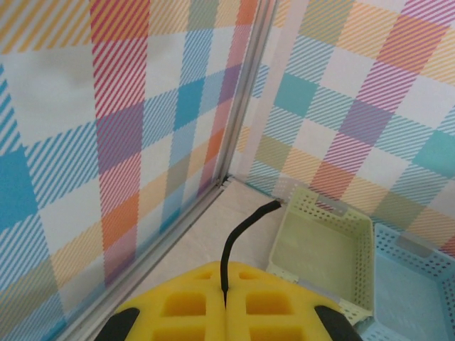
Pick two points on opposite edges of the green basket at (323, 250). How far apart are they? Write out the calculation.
Real span ≈ 22.5 cm
Edge pixels: (277, 235), (373, 274)
Span in the image = √((373 - 277)² + (274 - 235)²) = 104 px
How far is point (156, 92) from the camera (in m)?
0.42
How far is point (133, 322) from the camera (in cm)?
5.9
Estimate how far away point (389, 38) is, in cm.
55.0
